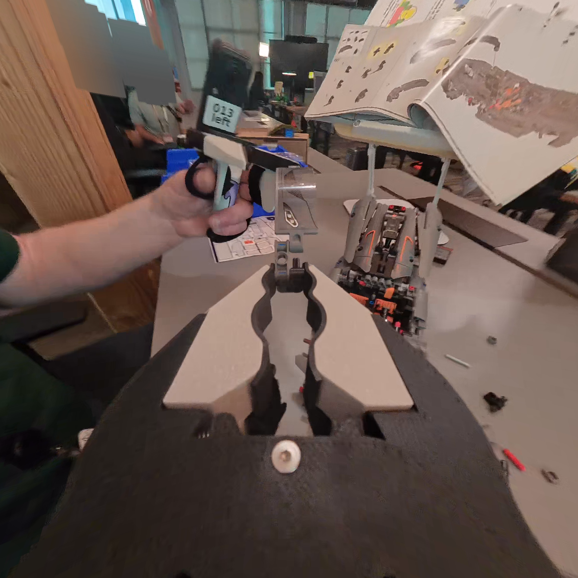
### Nearer to camera: point (506, 120), or point (140, 172)? Reply in plain English.
point (506, 120)

### Nearer to camera: point (511, 215), or point (545, 338)? Reply in plain English.
point (545, 338)

### Nearer to camera: point (29, 215), or point (33, 377)? Reply in plain English.
point (33, 377)

### Distance of point (140, 172) relative to point (511, 215)? A rough figure will do. Reply in plain English.
About 262 cm.

### What's the spatial distance between point (33, 377) and point (506, 120)? A rough figure will do. Reply in plain English.
Close to 68 cm.

### Point (263, 122) closer than 460 cm to the lens? Write 1 for yes and 0 for no.
1

